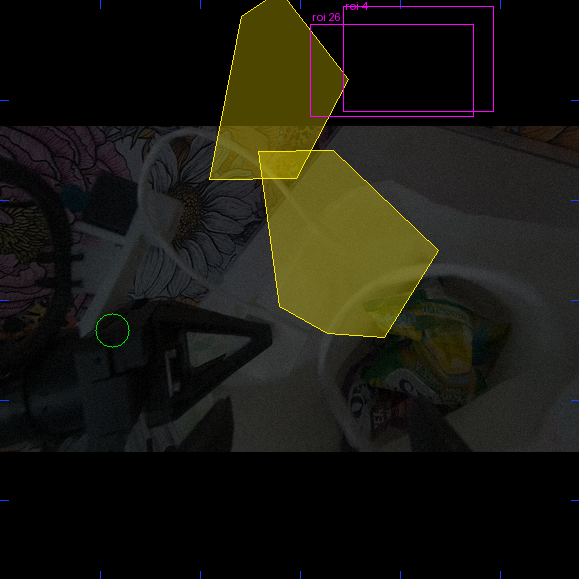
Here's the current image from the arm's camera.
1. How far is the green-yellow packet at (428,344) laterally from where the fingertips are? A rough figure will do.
right: 4 inches
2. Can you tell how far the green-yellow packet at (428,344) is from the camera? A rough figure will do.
10 inches
